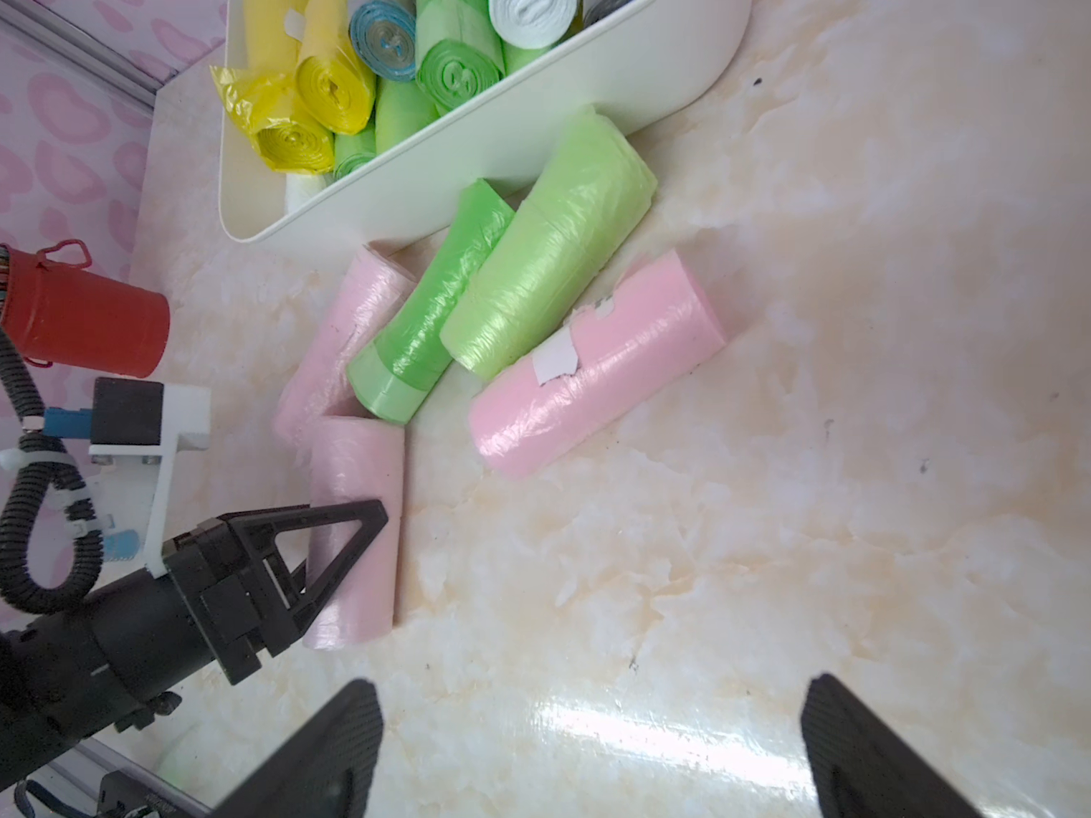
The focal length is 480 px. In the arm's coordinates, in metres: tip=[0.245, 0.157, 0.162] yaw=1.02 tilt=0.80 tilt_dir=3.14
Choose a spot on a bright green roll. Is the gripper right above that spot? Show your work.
Bright green roll: at (461, 67)
Spot straight below the gripper: (736, 608)
Offset right in the picture ≈ -0.109 m
Offset up in the picture ≈ 0.251 m
Picture right, in the arm's axes = (cos(yaw), sin(yaw)) = (cos(1.02), sin(1.02)) = (0.523, 0.852)
Picture up, in the arm's axes = (-sin(yaw), cos(yaw)) = (-0.852, 0.523)
Move = offset right · picture right + offset up · picture up = -0.109 · (0.523, 0.852) + 0.251 · (-0.852, 0.523) = (-0.271, 0.038) m
New position = tip + move = (0.245, 0.157) + (-0.271, 0.038) = (-0.026, 0.195) m
Length of the move = √((-0.271)² + 0.038²) = 0.274 m
Lined up (within 0.02 m)? 0.274 ≥ 0.02, so no
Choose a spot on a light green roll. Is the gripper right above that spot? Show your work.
Light green roll: at (356, 148)
Spot straight below the gripper: (736, 608)
Offset right in the picture ≈ -0.226 m
Offset up in the picture ≈ 0.270 m
Picture right, in the arm's axes = (cos(yaw), sin(yaw)) = (cos(1.02), sin(1.02)) = (0.523, 0.852)
Picture up, in the arm's axes = (-sin(yaw), cos(yaw)) = (-0.852, 0.523)
Move = offset right · picture right + offset up · picture up = -0.226 · (0.523, 0.852) + 0.270 · (-0.852, 0.523) = (-0.348, -0.051) m
New position = tip + move = (0.245, 0.157) + (-0.348, -0.051) = (-0.103, 0.106) m
Length of the move = √((-0.348)² + (-0.051)²) = 0.352 m
Lined up (within 0.02 m)? 0.352 ≥ 0.02, so no
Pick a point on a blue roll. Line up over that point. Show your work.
Blue roll: at (370, 34)
Spot straight below the gripper: (736, 608)
Offset right in the picture ≈ -0.173 m
Offset up in the picture ≈ 0.295 m
Picture right, in the arm's axes = (cos(yaw), sin(yaw)) = (cos(1.02), sin(1.02)) = (0.523, 0.852)
Picture up, in the arm's axes = (-sin(yaw), cos(yaw)) = (-0.852, 0.523)
Move = offset right · picture right + offset up · picture up = -0.173 · (0.523, 0.852) + 0.295 · (-0.852, 0.523) = (-0.342, 0.007) m
New position = tip + move = (0.245, 0.157) + (-0.342, 0.007) = (-0.097, 0.164) m
Length of the move = √((-0.342)² + 0.007²) = 0.342 m
Already lined up (within 0.02 m)? 0.342 ≥ 0.02, so no
